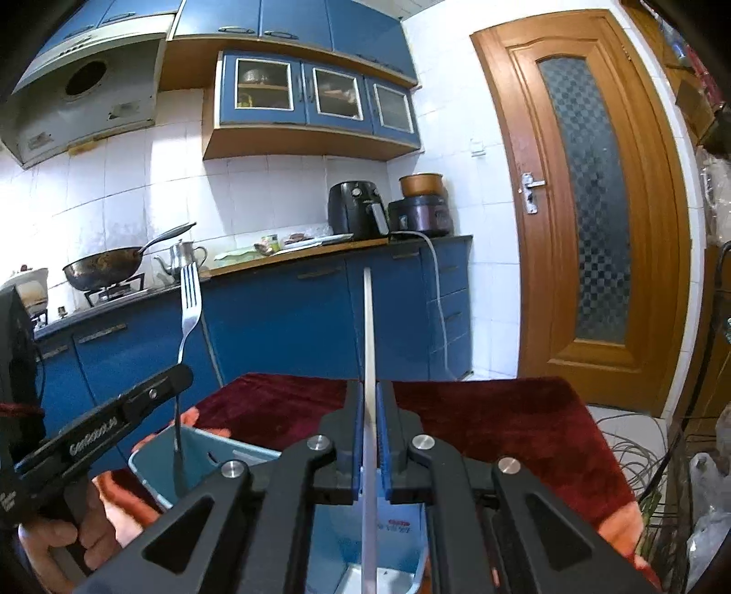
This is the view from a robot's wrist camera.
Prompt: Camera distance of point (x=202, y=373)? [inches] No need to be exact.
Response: 25 inches

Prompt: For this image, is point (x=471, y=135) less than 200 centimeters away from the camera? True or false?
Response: true

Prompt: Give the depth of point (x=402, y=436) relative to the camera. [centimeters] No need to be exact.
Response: 8 centimeters

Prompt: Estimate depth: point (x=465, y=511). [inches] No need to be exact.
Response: 2 inches

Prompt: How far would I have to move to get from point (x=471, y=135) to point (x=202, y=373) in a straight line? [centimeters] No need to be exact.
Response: 150 centimeters

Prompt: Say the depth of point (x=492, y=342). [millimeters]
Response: 1387 millimeters

